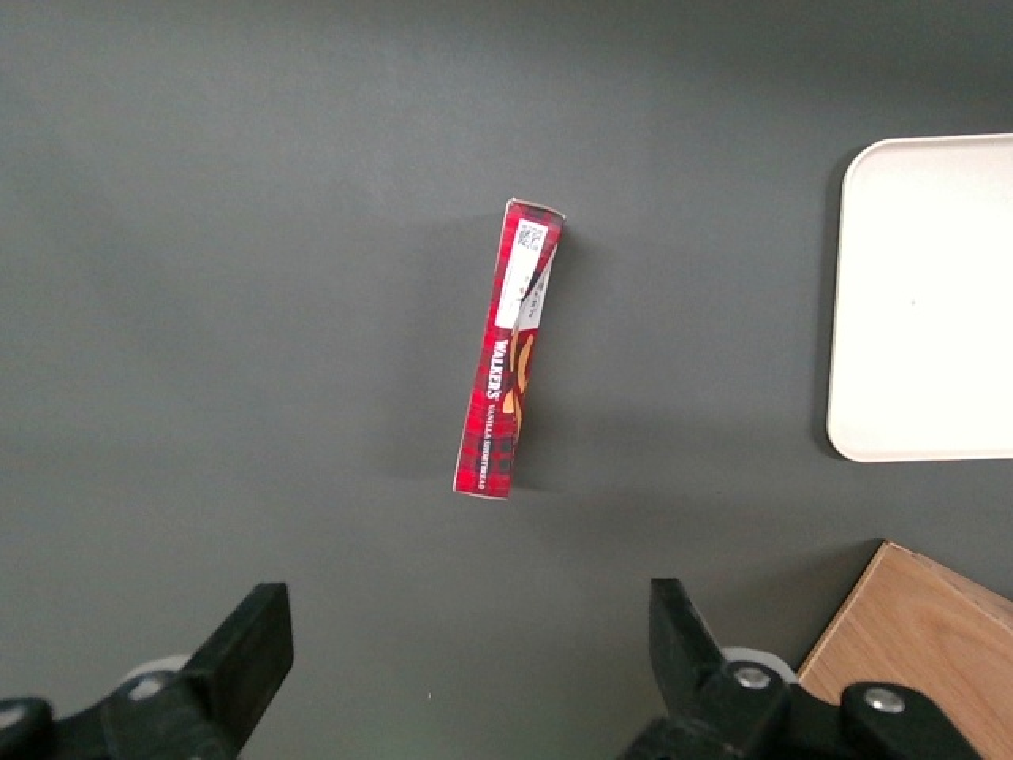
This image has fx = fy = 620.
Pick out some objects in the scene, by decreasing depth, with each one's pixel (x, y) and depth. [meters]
1. white plastic tray: [921, 368], 0.516 m
2. brown wooden block: [910, 619], 0.493 m
3. red plaid matchbox: [531, 233], 0.400 m

